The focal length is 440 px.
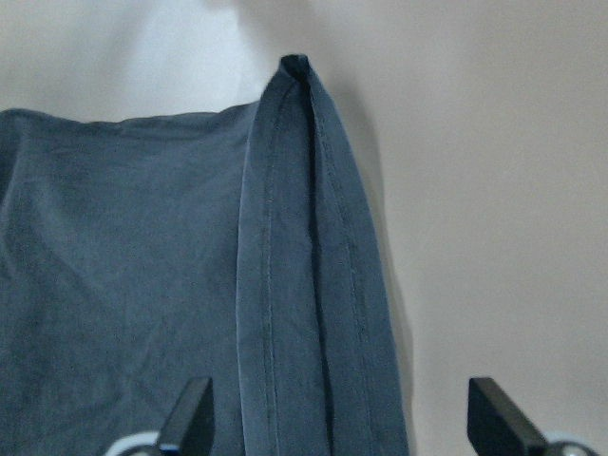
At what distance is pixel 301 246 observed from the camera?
0.303 meters

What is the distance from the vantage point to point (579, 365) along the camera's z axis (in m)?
0.247

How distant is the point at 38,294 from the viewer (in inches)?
13.06

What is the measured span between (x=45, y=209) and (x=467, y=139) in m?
0.344

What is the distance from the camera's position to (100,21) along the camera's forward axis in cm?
48.2

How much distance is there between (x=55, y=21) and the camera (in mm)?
495

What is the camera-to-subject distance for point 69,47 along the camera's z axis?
1.558 ft

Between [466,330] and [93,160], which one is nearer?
[466,330]

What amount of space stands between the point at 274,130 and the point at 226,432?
0.216m

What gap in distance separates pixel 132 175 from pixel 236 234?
11.8 cm

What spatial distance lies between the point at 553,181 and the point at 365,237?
0.141m

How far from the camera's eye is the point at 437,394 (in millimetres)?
251

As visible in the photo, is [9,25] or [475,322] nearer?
[475,322]

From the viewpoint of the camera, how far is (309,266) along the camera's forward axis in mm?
296

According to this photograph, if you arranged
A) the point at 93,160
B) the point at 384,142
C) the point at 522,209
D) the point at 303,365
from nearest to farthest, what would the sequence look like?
1. the point at 303,365
2. the point at 522,209
3. the point at 384,142
4. the point at 93,160

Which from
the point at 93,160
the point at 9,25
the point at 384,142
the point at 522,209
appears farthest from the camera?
the point at 9,25

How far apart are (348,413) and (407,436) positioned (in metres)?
0.034

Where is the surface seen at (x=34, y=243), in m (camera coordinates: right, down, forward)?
(-0.218, 0.014, 0.354)

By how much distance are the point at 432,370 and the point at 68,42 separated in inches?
19.34

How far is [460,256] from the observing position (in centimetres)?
29.2

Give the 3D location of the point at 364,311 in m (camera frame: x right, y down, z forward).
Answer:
(0.037, 0.053, 0.274)

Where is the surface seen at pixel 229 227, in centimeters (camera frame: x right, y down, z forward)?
(-5.6, 0.1, 32.5)

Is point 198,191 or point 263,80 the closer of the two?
point 198,191
